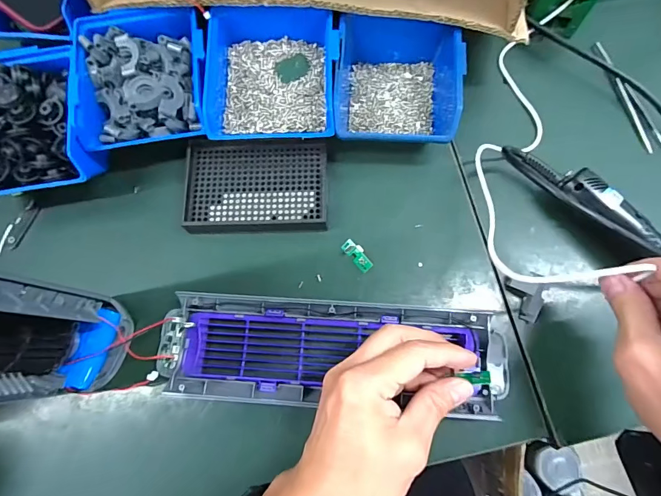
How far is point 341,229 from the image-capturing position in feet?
1.219

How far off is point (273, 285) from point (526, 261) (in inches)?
9.67

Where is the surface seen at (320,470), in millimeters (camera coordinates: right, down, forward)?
(-6, 133, 231)

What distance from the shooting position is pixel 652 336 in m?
0.239

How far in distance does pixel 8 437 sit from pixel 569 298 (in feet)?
1.712

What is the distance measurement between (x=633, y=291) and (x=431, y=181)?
0.189 meters

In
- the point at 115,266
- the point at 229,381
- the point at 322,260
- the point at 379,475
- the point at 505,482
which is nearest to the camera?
the point at 379,475

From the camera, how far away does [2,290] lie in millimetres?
246

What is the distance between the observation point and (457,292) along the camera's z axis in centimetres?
35.1

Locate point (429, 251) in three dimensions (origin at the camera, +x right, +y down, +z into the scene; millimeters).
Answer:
(94, 3, 363)

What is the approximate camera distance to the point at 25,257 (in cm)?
40.1

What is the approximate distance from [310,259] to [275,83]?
18.5cm

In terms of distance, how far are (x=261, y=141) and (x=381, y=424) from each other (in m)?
0.283

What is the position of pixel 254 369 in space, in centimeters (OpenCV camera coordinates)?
(-6.7, 10.7, 34.2)

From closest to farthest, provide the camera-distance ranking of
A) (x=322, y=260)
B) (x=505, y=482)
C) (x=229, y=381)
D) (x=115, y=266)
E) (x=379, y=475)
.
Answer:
1. (x=379, y=475)
2. (x=229, y=381)
3. (x=322, y=260)
4. (x=115, y=266)
5. (x=505, y=482)

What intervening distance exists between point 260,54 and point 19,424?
41.8 centimetres

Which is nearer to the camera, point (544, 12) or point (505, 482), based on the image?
point (544, 12)

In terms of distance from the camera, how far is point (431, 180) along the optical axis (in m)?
0.386

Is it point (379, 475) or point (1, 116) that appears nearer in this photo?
point (379, 475)

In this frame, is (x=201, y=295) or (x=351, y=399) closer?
(x=351, y=399)

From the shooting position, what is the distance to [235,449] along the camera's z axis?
1.085 ft

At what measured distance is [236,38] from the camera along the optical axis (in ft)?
1.318

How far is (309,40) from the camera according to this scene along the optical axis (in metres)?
0.402
